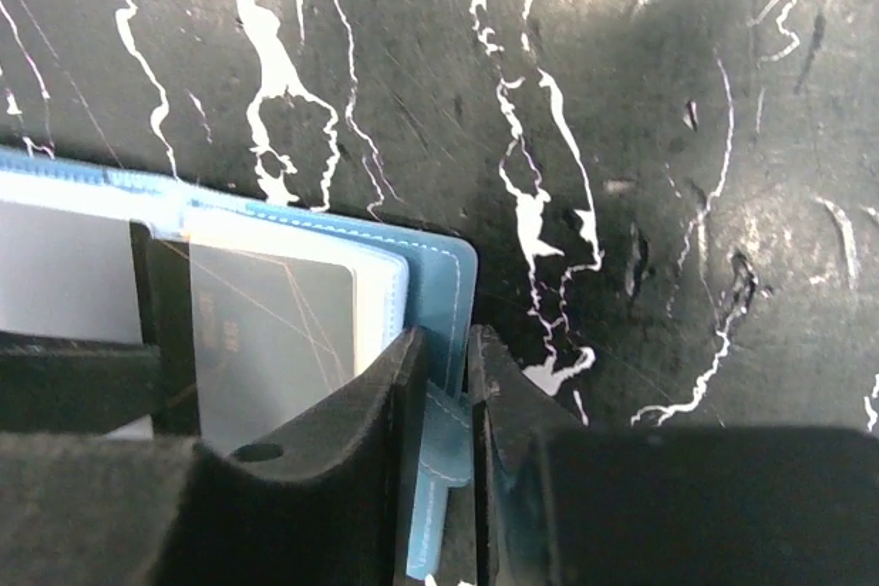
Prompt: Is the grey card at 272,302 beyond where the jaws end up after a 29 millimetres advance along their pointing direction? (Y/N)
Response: N

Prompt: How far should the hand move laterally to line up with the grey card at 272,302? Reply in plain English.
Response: Laterally, the grey card at 272,302 lies away from the gripper tips by 44 millimetres left.

